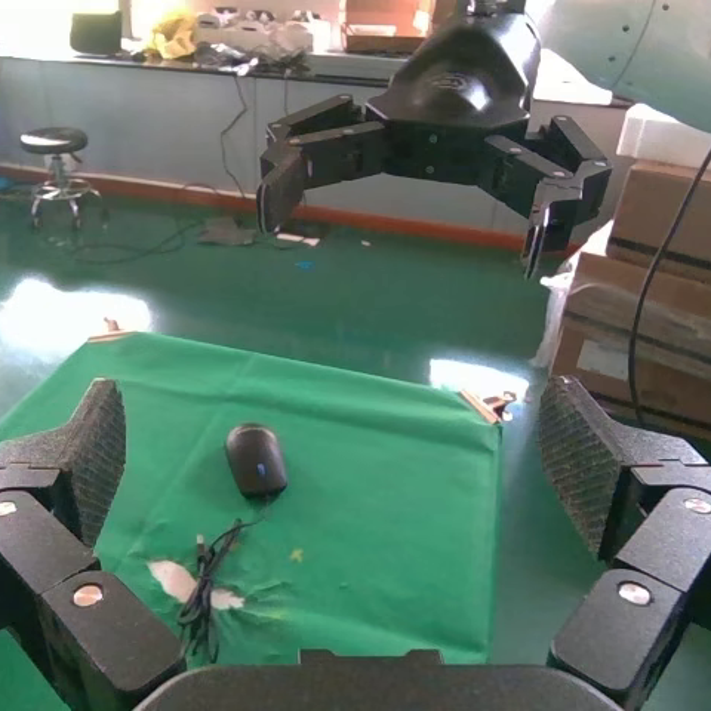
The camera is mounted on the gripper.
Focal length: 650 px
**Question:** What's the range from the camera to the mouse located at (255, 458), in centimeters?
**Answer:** About 69.4 centimeters from the camera.

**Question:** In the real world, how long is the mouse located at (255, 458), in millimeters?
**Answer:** I'd guess 89 millimeters.

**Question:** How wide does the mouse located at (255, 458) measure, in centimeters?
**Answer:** About 6.0 centimeters, judging by the image.

